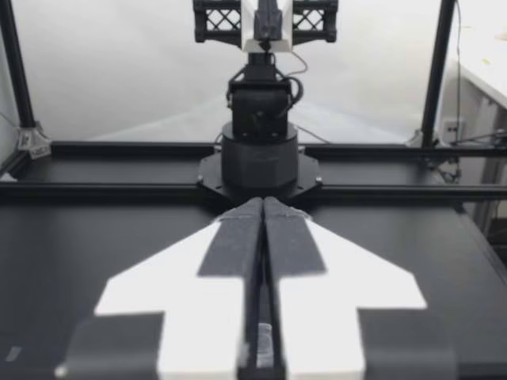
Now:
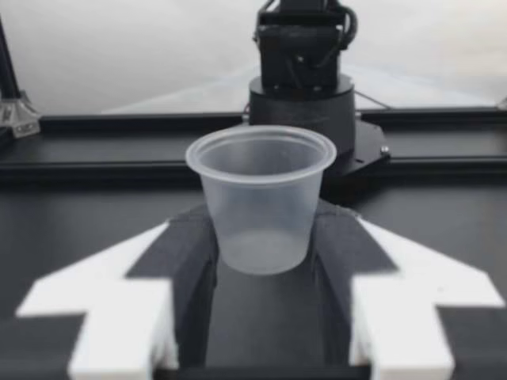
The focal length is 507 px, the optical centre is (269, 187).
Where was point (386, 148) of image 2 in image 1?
[320, 178]
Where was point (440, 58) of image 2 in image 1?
[367, 103]
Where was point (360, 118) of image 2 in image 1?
[304, 151]
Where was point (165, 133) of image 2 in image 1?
[153, 158]
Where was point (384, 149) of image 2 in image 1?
[318, 179]
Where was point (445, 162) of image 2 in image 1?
[360, 189]
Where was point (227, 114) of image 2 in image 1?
[202, 144]
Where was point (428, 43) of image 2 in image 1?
[358, 91]
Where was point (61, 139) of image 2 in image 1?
[70, 161]
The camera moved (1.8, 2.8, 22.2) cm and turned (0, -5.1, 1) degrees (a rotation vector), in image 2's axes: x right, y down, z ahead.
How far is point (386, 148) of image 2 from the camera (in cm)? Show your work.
Same point in image 1: (320, 178)
Lens distortion: small
Without the rotation = (320, 178) rotated by (0, 5.1, -1) degrees = (366, 177)
Shift in y = 177 - 148 = 29 px
Pixels from centre = 177 - 187 = -10 px
Depth = (focal length × move down - pixels from centre × move ahead) / shift = (507 × 2.8 - (-10) × 22.2) / 29 = (1419.6 - (-222)) / 29 = 1641.6 / 29 = 56.6 cm
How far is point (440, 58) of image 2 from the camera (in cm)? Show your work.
Same point in image 1: (367, 103)
Lens distortion: small
Without the rotation = (367, 103) rotated by (0, 5.1, -1) degrees = (413, 99)
Shift in y = 99 - 58 = 41 px
Pixels from centre = 99 - 187 = -88 px
Depth = (focal length × move down - pixels from centre × move ahead) / shift = (507 × 2.8 - (-88) × 22.2) / 41 = (1419.6 - (-1953.6)) / 41 = 3373.2 / 41 = 82.3 cm
